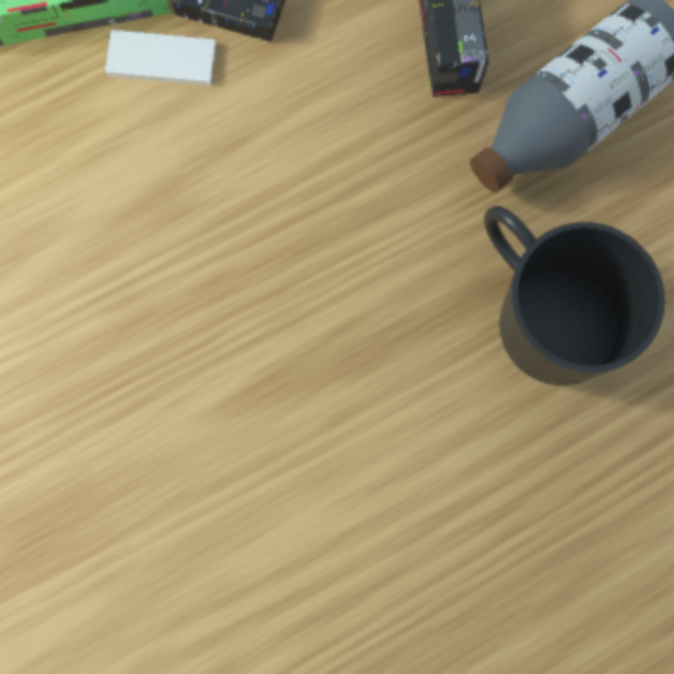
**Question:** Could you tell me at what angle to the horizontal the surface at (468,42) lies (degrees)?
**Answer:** 0

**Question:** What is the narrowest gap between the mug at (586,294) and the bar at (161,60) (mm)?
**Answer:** 226

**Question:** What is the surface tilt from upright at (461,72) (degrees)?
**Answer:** 1

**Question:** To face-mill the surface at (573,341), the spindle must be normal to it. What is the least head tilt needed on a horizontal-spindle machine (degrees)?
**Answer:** 90

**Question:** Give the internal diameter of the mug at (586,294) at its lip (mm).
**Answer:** 91

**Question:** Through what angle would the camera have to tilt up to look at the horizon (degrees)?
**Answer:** 78

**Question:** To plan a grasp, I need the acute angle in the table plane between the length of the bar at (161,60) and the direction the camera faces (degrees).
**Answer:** 89

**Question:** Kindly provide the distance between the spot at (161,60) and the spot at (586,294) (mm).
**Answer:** 352

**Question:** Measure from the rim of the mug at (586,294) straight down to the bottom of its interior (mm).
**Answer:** 79

